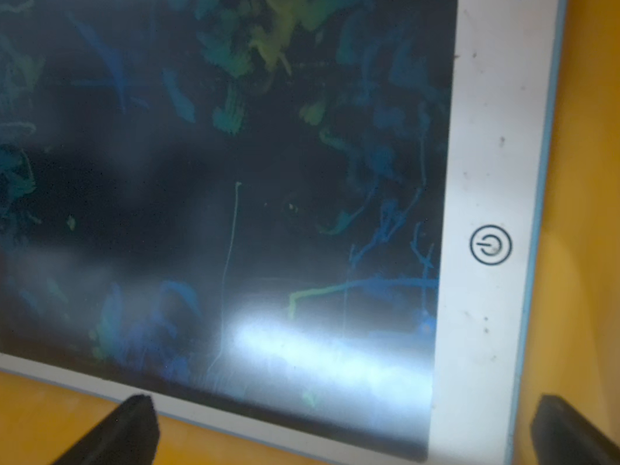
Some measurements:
How far ahead, along the approach direction, is the writing tablet near (188, 183) from the gripper fingers? Use a full sentence. To be level with the writing tablet near (188, 183), the gripper must still advance 5.4 centimeters.
Relative to my gripper, is the writing tablet near (188, 183) on the left or the right? Use a full sentence. Compared with the jaws, the writing tablet near (188, 183) is off to the left.
Where does the writing tablet near (188, 183) lie vertically with respect to the gripper's line of approach, according to the wrist camera? Use a full sentence. From the hand camera's perspective, the writing tablet near (188, 183) is offset from the gripper centerline by 3.3 centimeters up.
